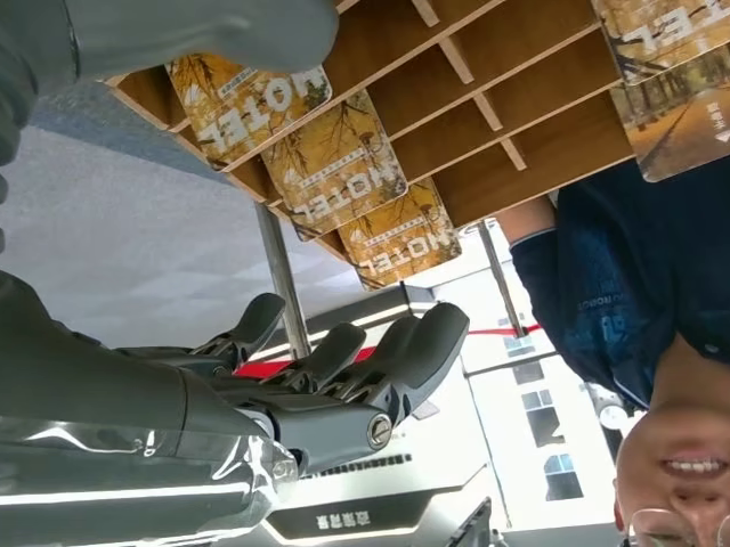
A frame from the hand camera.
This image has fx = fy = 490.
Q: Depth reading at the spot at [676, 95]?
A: 16.7 centimeters
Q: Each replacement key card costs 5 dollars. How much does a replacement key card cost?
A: 5 dollars
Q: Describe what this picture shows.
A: An upside-down view of a dark robotic hand near a slotted rack holding cards, with a smiling person in glasses and a dark blue shirt beside it.
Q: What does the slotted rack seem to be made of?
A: Wood
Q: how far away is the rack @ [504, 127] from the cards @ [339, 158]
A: 6.0 centimeters
